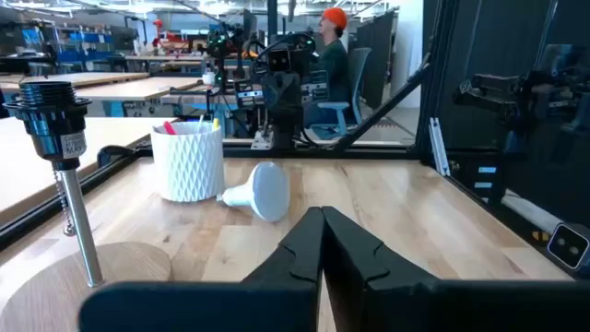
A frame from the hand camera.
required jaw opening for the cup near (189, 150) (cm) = 11.3
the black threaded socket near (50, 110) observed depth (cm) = 22.3
